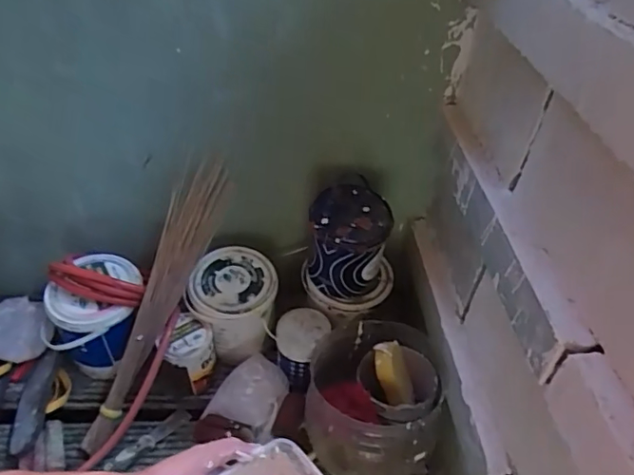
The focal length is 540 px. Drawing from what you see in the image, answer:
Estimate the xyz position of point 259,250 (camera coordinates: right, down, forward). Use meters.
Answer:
(-0.122, 0.027, 1.138)

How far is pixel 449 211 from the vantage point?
3.355ft

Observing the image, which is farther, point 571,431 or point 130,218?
point 130,218

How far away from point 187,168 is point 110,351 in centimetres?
38.7

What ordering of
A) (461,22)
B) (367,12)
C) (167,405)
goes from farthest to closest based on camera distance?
(167,405)
(367,12)
(461,22)

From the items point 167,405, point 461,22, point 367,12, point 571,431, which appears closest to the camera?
point 571,431

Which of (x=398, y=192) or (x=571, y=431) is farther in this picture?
(x=398, y=192)

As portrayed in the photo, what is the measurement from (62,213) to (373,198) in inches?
24.51

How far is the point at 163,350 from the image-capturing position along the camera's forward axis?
1.00 meters

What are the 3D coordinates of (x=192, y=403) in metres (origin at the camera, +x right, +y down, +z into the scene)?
(-0.250, 0.333, 1.082)

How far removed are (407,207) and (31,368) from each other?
840mm

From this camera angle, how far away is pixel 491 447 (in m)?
0.78

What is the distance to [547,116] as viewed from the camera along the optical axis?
695 mm

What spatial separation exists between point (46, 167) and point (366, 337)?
0.70 metres

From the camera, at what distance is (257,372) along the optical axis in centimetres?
102.8

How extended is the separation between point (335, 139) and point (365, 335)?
0.44m

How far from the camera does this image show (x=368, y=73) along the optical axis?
105.2 centimetres

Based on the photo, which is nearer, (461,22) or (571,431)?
(571,431)

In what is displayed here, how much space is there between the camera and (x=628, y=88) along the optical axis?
1.578 feet

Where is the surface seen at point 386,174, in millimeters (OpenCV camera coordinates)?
(148, -135, 1152)

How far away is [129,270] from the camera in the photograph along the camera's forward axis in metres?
1.06

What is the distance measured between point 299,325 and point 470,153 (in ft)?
1.50

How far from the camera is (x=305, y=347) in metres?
1.02
